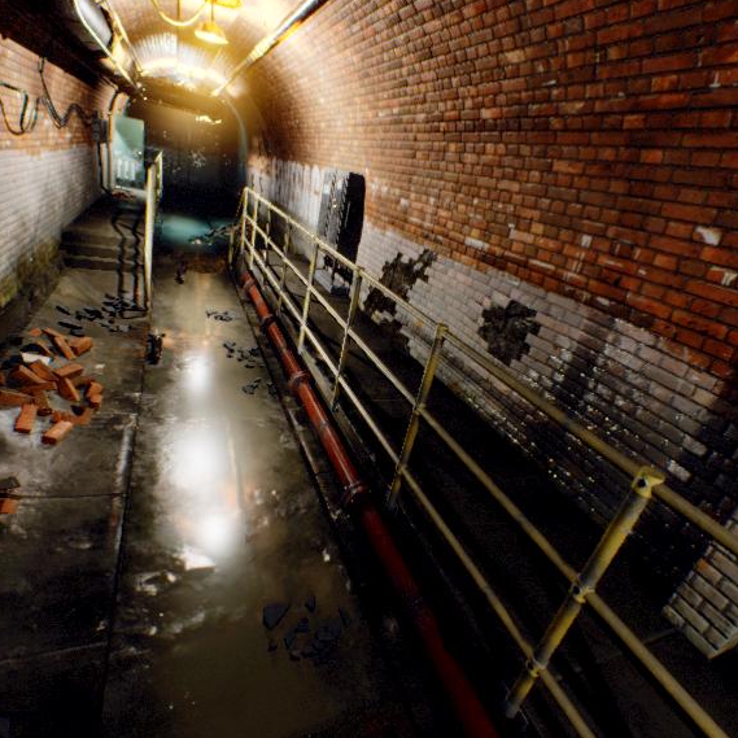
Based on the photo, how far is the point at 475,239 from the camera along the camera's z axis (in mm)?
4158

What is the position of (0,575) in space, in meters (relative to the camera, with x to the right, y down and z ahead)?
(-2.35, 1.31, 2.59)

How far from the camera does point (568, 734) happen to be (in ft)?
5.75

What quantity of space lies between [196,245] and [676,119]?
1275 cm

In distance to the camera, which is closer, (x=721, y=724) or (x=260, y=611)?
(x=721, y=724)

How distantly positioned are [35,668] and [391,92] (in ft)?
19.8

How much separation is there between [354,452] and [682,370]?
104 inches

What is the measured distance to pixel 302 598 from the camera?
10.2ft

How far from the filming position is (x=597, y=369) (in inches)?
118

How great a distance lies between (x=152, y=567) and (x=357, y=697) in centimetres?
171

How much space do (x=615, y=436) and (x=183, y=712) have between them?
10.4ft

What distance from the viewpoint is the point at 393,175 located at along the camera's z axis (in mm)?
5594

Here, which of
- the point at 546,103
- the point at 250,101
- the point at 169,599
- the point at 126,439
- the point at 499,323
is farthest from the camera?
the point at 250,101

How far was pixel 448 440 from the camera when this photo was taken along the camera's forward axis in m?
2.25

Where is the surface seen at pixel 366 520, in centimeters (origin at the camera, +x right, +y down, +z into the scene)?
(-2, 120, 328)

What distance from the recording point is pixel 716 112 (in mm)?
2176

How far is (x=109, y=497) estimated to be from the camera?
11.1 feet

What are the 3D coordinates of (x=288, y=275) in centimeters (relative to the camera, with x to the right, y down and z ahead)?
(-150, -174, 768)

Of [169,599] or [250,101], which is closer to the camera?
[169,599]

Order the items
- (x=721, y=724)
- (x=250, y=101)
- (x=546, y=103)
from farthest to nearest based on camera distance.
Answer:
(x=250, y=101)
(x=546, y=103)
(x=721, y=724)

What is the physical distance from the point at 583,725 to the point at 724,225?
2473 mm

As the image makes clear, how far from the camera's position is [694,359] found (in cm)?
245

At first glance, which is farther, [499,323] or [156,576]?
[499,323]
